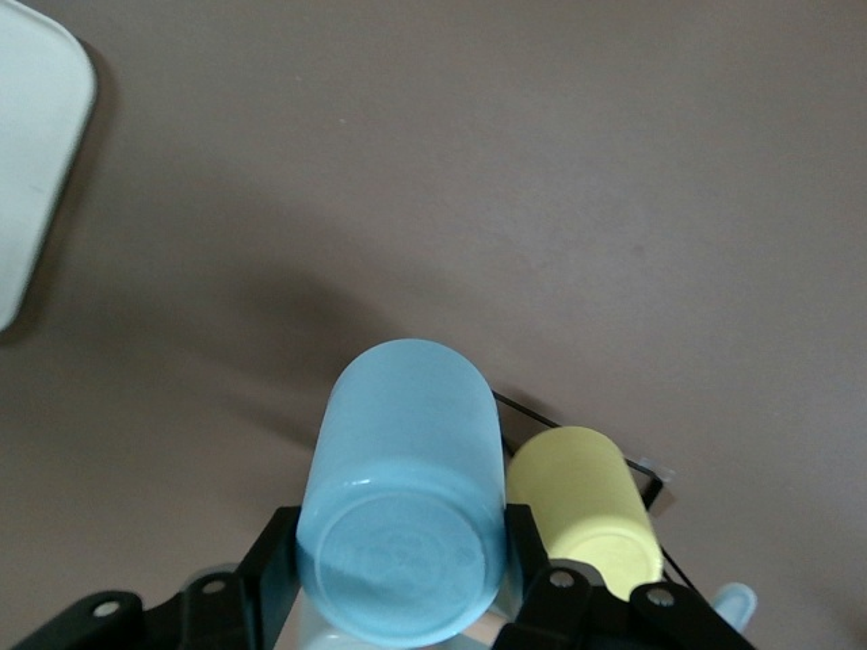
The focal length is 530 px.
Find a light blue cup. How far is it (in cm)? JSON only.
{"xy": [401, 531], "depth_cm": 13.4}
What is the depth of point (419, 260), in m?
0.375
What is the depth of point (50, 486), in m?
0.392
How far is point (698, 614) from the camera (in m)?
0.099
